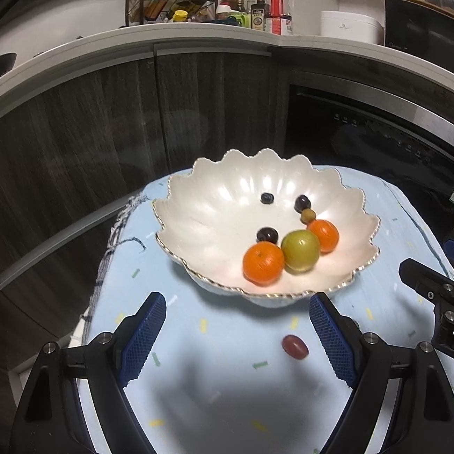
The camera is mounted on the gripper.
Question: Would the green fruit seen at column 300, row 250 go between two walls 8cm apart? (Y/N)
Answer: Y

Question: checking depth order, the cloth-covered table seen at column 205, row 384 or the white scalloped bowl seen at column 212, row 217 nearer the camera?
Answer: the cloth-covered table

